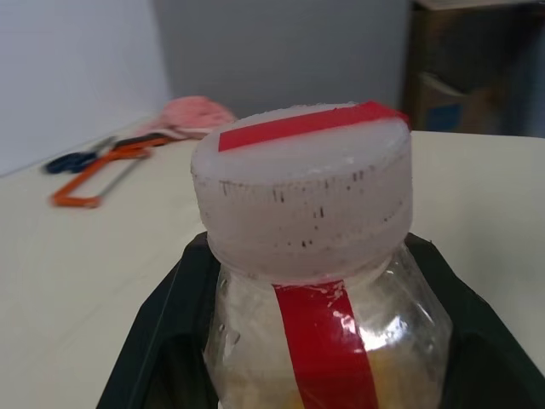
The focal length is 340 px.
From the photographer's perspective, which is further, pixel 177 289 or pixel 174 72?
pixel 174 72

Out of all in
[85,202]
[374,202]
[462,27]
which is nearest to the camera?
[374,202]

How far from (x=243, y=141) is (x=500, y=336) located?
5.8cm

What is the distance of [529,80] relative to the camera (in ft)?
2.684

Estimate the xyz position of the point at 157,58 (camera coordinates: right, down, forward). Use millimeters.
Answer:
(-299, -374, 857)

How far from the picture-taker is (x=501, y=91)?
2.750 ft

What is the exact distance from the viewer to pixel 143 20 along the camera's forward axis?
31.48 inches

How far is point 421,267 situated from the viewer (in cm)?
6.9

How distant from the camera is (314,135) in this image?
0.196 feet

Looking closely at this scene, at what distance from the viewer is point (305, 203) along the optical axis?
0.055 m

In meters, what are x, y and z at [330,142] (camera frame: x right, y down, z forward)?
(0.009, -0.011, 0.057)

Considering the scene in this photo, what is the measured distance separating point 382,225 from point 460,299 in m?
0.022

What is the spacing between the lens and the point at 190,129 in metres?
0.667

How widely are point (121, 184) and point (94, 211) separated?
0.078 metres

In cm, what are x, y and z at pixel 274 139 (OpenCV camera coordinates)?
(0.0, -1.2, 6.2)

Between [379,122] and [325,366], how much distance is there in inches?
1.74

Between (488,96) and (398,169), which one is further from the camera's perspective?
(488,96)

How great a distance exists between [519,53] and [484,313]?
99.7 cm

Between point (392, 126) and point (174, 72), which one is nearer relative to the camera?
point (392, 126)

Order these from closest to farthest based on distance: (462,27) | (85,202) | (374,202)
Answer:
(374,202)
(85,202)
(462,27)

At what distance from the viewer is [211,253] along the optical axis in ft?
0.241

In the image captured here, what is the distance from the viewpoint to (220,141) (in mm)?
65

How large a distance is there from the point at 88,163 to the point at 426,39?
2.594ft
